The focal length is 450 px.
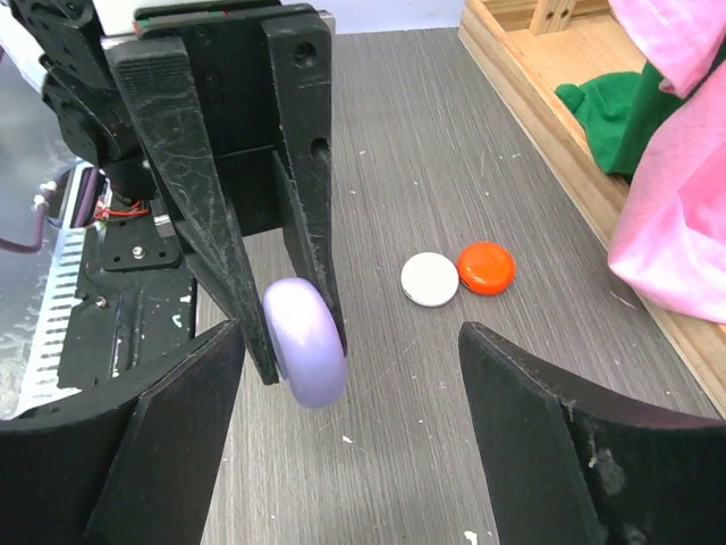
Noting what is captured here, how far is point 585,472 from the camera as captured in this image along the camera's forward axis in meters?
0.067

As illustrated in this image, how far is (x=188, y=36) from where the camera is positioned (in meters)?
0.141

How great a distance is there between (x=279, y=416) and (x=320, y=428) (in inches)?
1.28

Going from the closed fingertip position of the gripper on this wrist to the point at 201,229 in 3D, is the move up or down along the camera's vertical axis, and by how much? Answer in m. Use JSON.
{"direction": "up", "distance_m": 0.034}

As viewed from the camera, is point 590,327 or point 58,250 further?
point 58,250

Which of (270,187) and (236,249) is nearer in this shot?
(236,249)

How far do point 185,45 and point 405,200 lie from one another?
32.0 centimetres

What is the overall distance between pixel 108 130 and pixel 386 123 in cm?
28.8

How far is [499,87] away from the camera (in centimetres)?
52.6

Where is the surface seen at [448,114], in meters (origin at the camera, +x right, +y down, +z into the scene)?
(0.106, -0.188, 0.511)

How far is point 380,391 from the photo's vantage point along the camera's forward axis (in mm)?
348

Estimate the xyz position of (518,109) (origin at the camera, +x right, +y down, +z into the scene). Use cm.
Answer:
(18.3, -18.9, 49.9)

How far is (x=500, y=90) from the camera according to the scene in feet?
1.720

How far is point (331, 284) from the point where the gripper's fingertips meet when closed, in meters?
0.028

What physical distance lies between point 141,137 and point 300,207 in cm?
5.7

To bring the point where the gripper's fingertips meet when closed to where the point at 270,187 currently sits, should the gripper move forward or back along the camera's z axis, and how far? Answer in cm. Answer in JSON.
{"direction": "forward", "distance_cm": 5.0}

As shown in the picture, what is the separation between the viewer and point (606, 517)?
0.214ft

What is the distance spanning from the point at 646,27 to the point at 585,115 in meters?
0.290

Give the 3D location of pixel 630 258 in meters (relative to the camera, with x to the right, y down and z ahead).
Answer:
(0.208, -0.015, 0.336)

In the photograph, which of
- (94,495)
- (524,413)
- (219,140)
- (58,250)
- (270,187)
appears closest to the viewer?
(94,495)

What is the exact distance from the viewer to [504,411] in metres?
0.104

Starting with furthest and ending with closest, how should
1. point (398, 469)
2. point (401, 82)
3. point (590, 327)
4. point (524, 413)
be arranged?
1. point (401, 82)
2. point (590, 327)
3. point (398, 469)
4. point (524, 413)

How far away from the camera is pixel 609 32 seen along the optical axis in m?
0.594

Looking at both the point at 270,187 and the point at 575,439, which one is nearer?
the point at 575,439

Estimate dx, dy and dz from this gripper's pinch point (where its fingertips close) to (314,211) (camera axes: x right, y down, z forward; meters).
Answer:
(-0.014, -0.042, 0.017)

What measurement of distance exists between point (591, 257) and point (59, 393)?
0.467m

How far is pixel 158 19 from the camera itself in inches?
5.53
